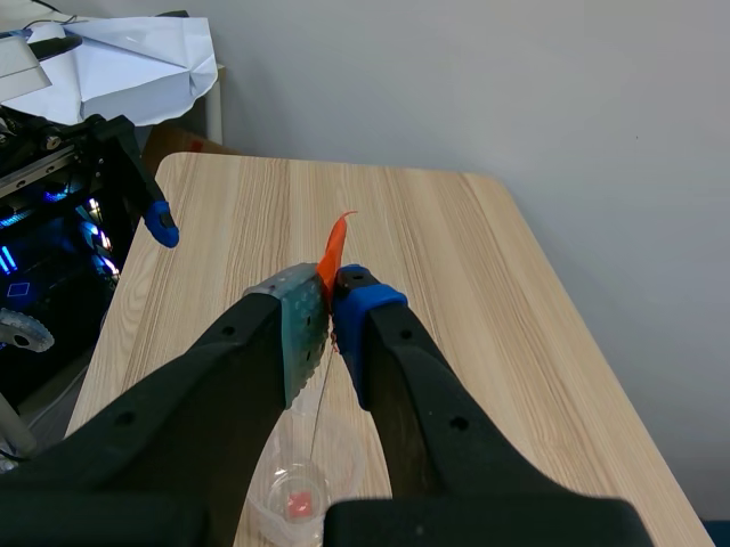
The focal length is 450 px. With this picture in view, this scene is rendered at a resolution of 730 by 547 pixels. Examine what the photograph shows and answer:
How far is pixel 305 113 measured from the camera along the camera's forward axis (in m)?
0.917

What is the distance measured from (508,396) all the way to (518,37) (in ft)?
1.735

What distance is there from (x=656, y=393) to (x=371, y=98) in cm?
84.3

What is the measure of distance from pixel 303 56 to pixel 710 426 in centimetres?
111.5

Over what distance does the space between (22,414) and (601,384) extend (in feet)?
4.186

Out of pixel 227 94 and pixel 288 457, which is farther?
pixel 227 94

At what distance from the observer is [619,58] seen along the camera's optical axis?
631 millimetres

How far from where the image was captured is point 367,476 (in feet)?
1.366

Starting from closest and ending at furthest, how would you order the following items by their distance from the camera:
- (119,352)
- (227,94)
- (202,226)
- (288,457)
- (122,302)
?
(288,457)
(119,352)
(122,302)
(202,226)
(227,94)

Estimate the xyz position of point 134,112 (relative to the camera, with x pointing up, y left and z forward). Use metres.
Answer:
(0.266, 0.398, 0.738)

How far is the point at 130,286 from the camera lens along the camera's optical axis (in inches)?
20.71

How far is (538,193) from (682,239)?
0.242 meters

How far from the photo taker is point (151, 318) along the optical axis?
0.498 m

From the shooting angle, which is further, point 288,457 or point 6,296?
point 6,296

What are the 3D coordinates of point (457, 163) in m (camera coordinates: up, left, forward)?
(0.201, -0.160, 0.834)

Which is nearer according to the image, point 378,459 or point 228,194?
point 378,459

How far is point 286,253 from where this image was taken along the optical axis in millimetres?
603

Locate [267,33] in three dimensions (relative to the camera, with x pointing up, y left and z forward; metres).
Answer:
(0.456, 0.201, 0.848)

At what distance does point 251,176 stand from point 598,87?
55.0cm

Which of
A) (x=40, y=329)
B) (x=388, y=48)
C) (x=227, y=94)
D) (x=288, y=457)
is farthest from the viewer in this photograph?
(x=227, y=94)

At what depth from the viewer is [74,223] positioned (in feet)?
3.775

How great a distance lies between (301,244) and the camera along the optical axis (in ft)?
2.034

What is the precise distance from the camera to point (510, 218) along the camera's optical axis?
0.740 metres
